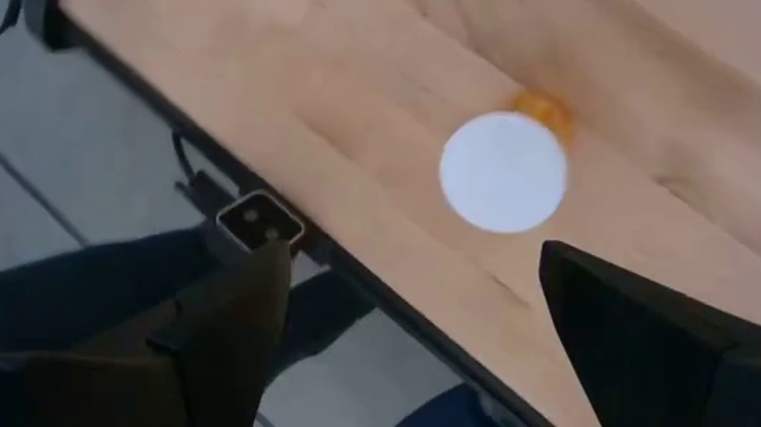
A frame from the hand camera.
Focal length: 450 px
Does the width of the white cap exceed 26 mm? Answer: Yes.
